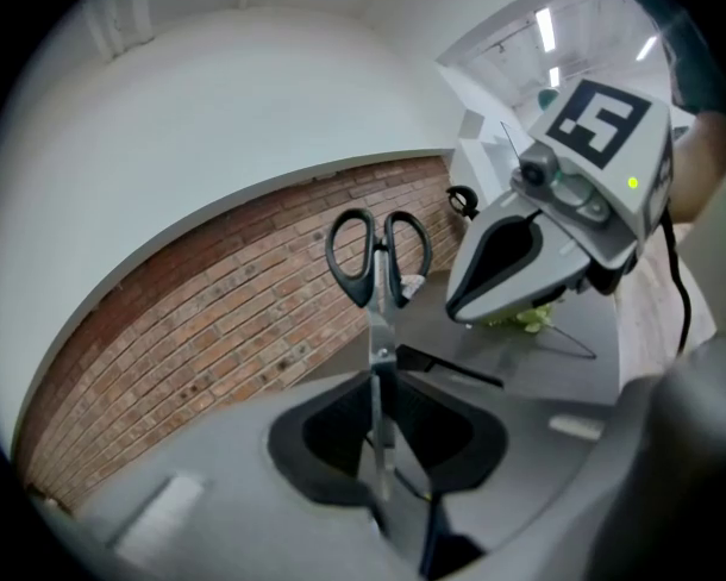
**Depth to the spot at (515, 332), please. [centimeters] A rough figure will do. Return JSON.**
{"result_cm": 35}

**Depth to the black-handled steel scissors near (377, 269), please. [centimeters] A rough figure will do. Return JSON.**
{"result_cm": 11}

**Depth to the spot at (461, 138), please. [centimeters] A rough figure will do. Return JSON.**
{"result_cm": 91}

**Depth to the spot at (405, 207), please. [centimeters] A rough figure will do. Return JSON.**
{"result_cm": 91}

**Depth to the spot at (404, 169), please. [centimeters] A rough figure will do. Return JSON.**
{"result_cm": 91}

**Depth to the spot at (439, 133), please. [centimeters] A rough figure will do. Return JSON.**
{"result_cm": 89}

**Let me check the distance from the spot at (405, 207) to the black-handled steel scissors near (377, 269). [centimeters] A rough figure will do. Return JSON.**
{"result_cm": 94}

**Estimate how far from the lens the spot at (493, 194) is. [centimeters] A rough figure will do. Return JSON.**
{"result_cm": 106}

